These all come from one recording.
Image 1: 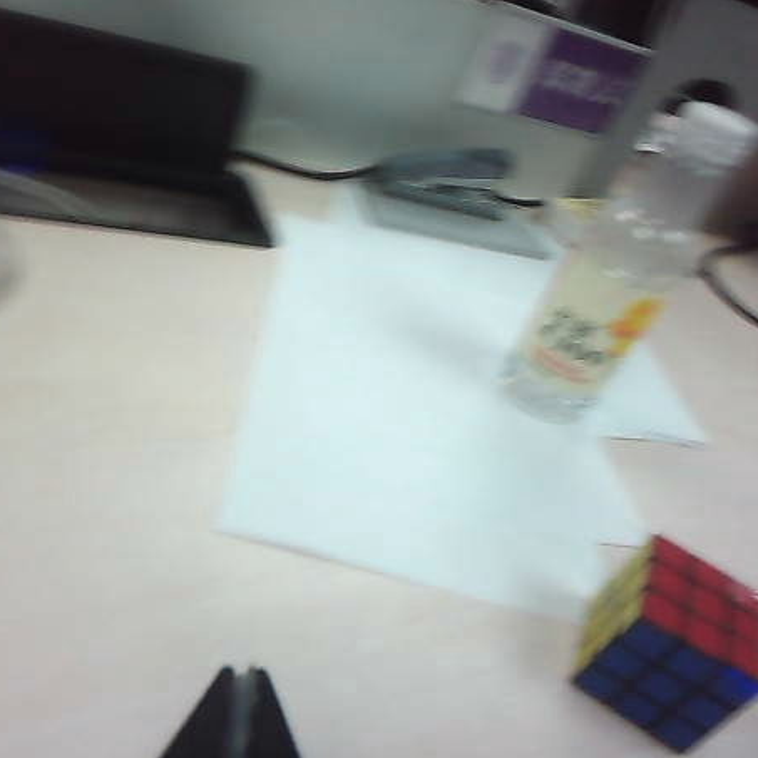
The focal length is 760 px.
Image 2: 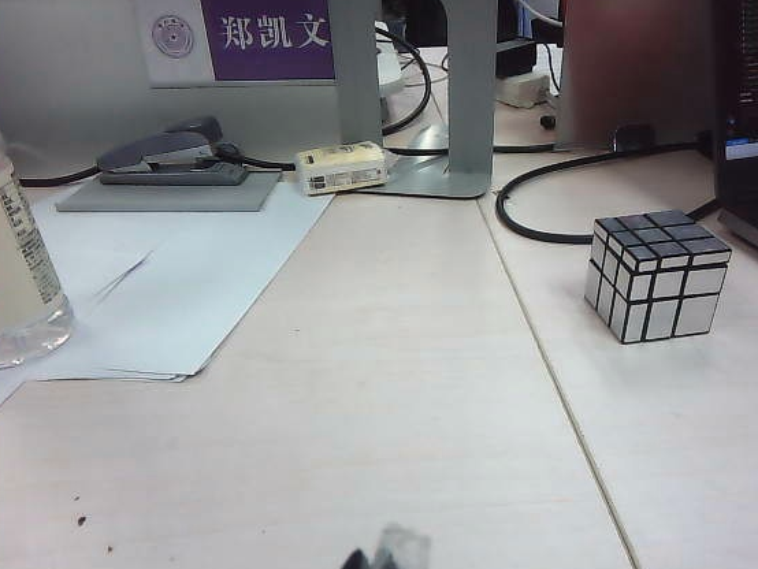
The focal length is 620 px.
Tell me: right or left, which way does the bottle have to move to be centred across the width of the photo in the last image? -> right
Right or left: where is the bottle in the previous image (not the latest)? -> right
